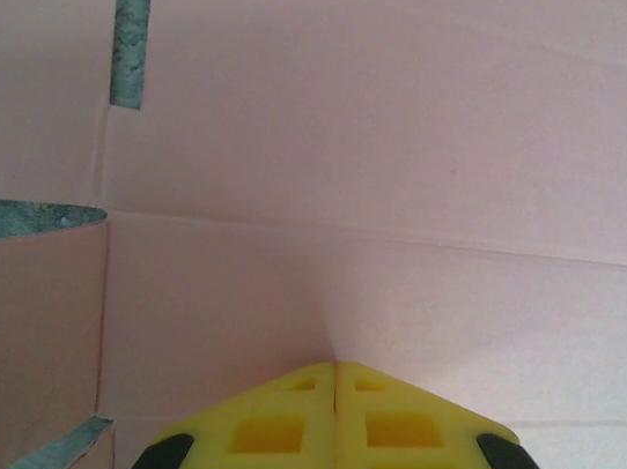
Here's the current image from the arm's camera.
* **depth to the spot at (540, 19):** 0.087 m.
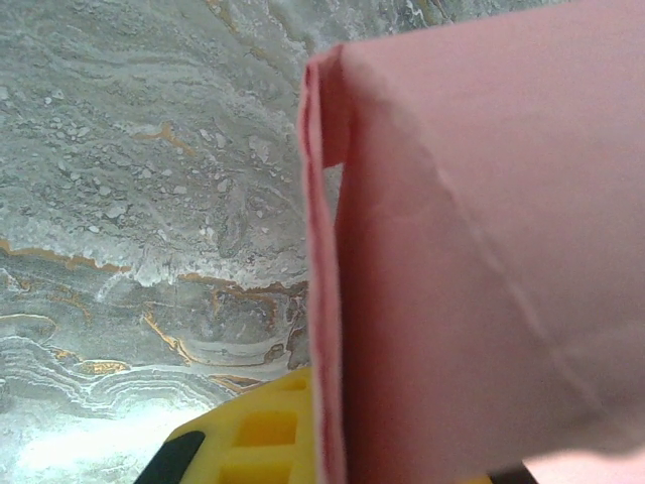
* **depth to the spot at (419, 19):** 0.186 m.
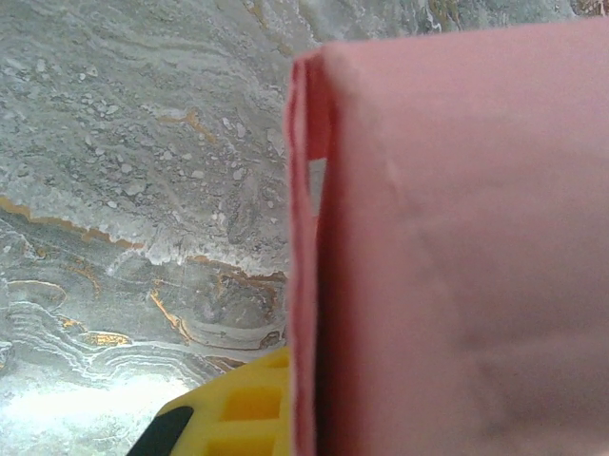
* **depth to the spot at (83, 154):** 0.123 m.
